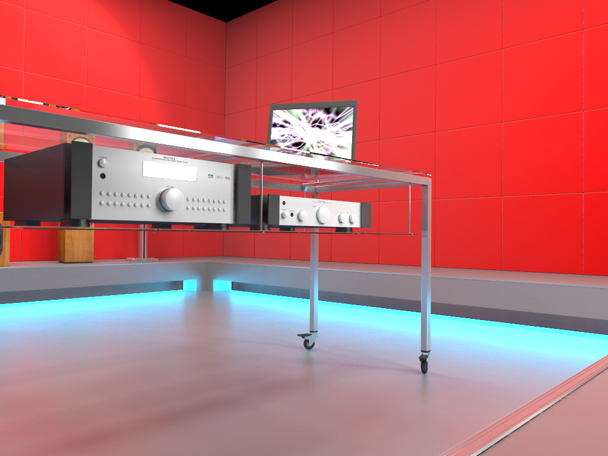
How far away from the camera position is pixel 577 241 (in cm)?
323

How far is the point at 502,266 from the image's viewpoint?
354cm

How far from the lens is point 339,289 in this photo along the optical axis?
3.47 metres

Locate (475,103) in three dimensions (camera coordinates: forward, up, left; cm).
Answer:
(369, 87, -120)

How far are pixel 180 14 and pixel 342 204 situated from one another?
4404 millimetres

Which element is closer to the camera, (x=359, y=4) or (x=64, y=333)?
(x=64, y=333)

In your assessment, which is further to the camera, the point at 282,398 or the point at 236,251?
the point at 236,251

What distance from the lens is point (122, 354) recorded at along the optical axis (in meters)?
2.05

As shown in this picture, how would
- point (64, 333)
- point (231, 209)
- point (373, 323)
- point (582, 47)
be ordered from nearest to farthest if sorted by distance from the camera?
point (231, 209) < point (64, 333) < point (373, 323) < point (582, 47)

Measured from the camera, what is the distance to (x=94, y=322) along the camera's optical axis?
281 centimetres

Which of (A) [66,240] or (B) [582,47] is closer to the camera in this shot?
(B) [582,47]

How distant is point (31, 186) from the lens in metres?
1.09

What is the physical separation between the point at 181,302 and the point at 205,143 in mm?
2697

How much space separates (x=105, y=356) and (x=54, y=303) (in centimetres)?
181

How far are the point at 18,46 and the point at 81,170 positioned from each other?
3.88 m

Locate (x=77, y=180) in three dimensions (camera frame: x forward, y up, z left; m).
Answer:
(0.97, 0.09, 0.42)

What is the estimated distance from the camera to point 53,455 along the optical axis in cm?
111

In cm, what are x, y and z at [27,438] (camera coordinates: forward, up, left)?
(120, -48, 63)

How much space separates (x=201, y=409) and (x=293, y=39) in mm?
4183

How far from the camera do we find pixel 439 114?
3.88 meters

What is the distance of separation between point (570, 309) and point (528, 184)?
3.81 ft

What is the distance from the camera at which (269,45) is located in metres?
5.16

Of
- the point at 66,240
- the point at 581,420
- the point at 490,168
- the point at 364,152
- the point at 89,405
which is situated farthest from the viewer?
the point at 364,152
